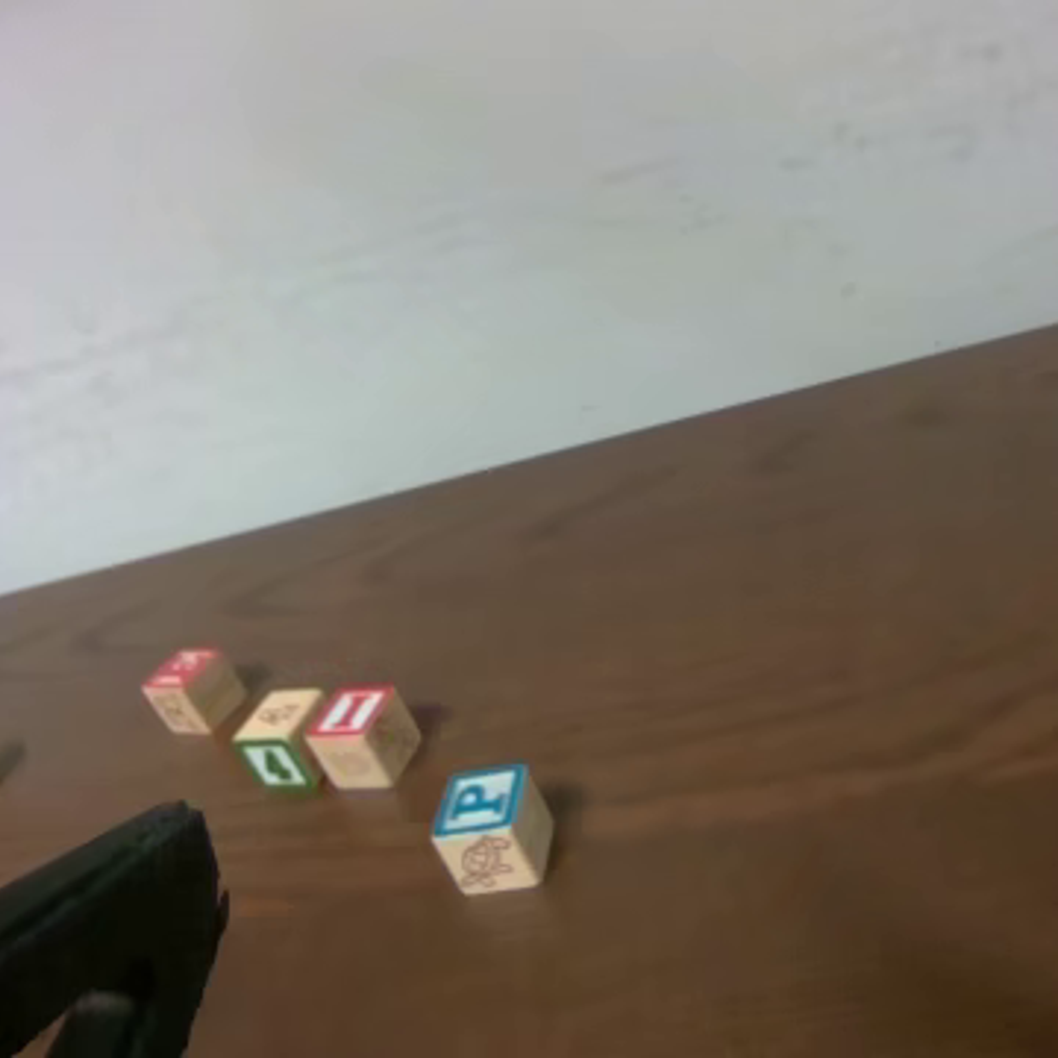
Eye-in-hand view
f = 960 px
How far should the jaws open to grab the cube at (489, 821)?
4.2 cm
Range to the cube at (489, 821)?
31.8 cm
